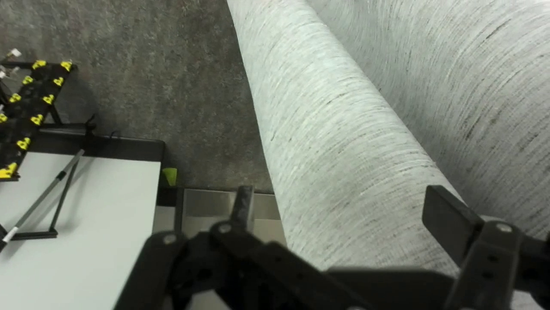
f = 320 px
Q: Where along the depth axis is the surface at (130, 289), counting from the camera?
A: 3.4 in
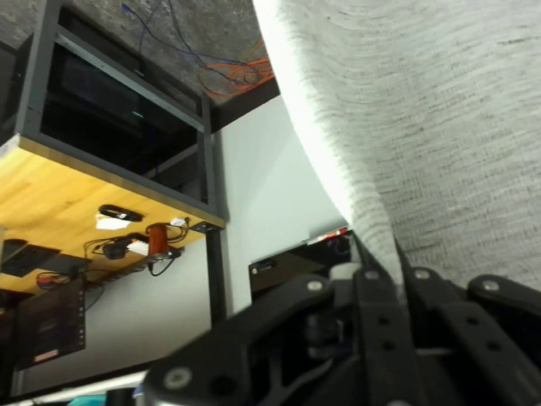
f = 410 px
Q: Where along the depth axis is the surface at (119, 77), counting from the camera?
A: 75.9 in
